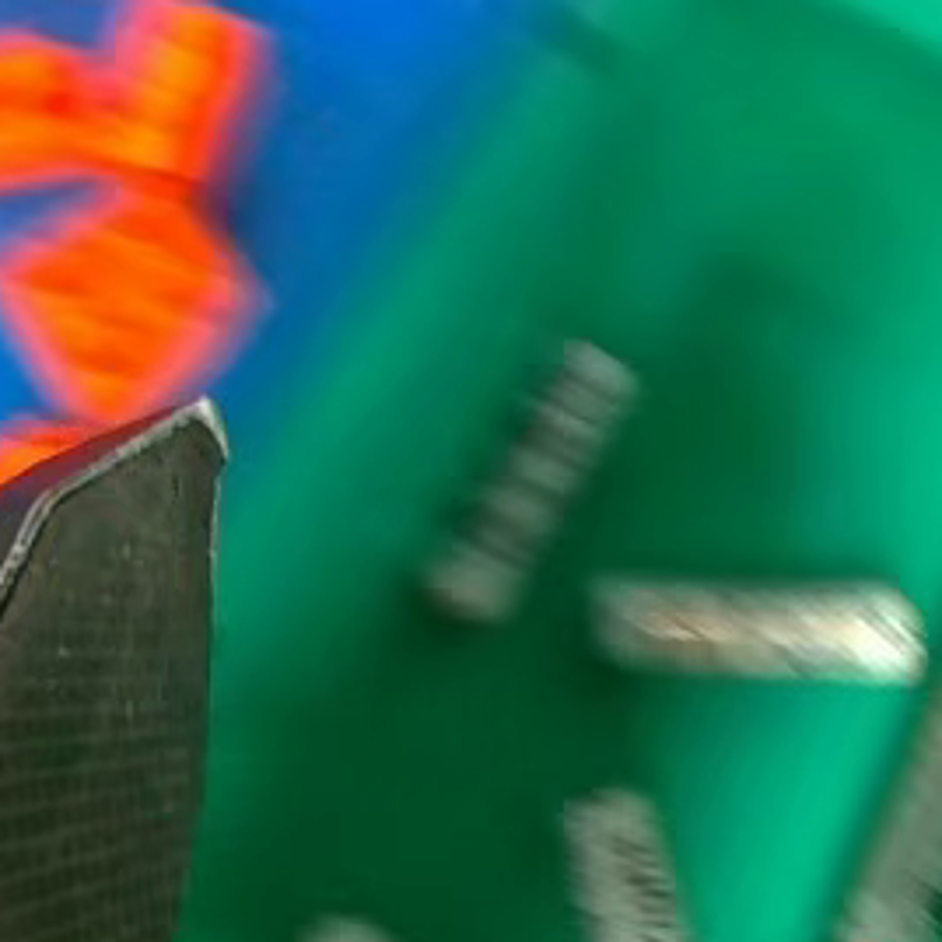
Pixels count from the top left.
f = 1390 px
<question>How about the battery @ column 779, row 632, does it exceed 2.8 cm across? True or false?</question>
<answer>False.</answer>
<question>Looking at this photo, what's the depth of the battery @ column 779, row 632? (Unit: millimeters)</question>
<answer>204 mm.</answer>
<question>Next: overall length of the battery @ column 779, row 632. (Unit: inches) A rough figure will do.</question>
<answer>2 in.</answer>
